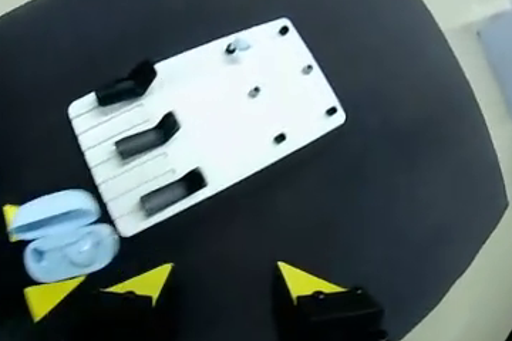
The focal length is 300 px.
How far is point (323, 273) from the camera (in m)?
0.325
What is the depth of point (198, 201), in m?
0.309
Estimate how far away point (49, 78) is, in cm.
29.8
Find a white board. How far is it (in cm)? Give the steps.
Location: (231, 125)
Endpoints: (173, 57), (236, 182)
Apparent size = √((236 - 173)² + (182 - 57)²) = 140 px
Real size ≈ 15.9 cm
Distance from the camera = focal length × real size / apparent size = 300 × 15.9 / 140 = 34.1 cm
